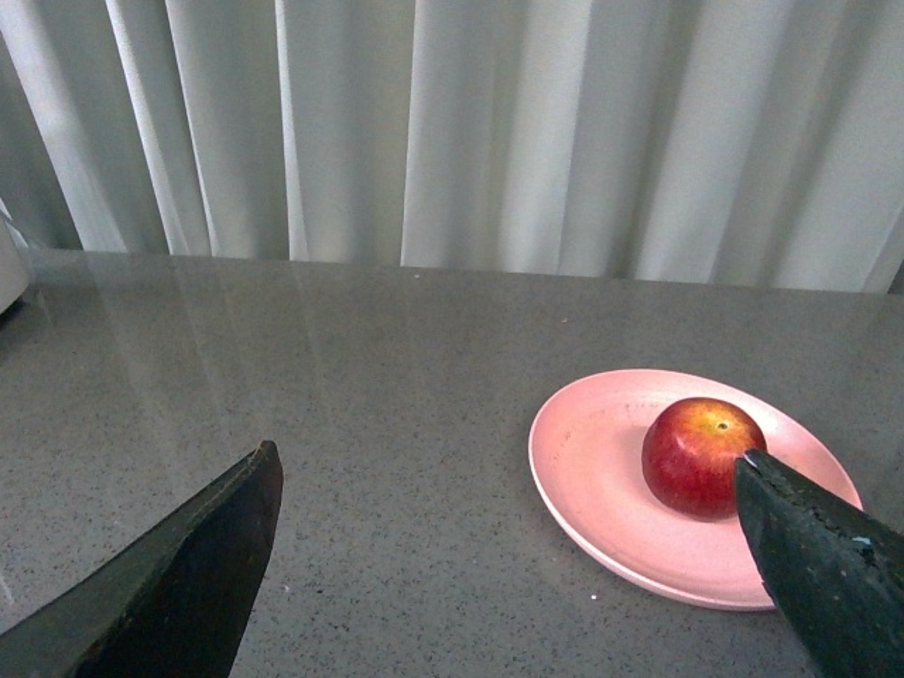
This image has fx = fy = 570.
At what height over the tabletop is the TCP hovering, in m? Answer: 0.233 metres
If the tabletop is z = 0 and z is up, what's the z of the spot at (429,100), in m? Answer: 0.212 metres
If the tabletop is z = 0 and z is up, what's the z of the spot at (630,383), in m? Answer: 0.018 metres
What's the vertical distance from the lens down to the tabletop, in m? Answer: 0.304 metres
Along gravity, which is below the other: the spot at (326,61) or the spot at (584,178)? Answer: the spot at (584,178)
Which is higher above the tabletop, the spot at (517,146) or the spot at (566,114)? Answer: the spot at (566,114)
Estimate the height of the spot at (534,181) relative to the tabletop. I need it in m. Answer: 0.124 metres
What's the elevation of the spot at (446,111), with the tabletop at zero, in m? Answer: 0.201 metres
